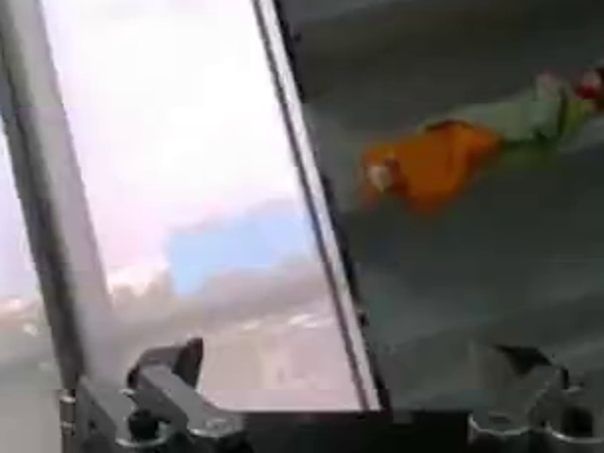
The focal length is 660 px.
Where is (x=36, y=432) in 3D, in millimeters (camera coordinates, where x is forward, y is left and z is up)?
(1675, 670, -517)

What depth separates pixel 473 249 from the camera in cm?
145.7

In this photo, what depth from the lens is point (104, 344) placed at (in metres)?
1.671

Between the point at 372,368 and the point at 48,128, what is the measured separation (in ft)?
3.720

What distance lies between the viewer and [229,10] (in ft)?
5.488

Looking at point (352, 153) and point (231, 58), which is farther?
point (231, 58)

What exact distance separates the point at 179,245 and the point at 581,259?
952 millimetres

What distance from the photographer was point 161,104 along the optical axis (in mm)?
1677

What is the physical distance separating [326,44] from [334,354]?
748mm

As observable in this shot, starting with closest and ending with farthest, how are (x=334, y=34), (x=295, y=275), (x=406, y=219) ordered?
1. (x=334, y=34)
2. (x=406, y=219)
3. (x=295, y=275)

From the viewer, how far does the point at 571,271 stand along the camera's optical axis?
1460mm

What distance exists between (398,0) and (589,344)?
67.6 cm

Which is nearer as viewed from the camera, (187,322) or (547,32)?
(547,32)

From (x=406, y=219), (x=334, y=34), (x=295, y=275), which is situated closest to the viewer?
(x=334, y=34)

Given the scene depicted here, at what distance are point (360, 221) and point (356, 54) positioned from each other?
0.368 meters

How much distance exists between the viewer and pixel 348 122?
1.489 meters

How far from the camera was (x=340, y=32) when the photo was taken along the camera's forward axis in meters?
1.245

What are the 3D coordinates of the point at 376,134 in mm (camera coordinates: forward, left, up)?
(1490, -169, 212)

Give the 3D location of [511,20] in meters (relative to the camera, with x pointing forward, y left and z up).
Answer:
(1.473, -0.479, 0.471)

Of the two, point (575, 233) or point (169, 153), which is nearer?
point (575, 233)

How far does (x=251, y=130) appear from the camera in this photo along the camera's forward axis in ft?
5.446

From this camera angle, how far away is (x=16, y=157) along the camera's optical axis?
5.490 feet

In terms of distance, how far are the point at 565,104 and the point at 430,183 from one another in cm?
25.9
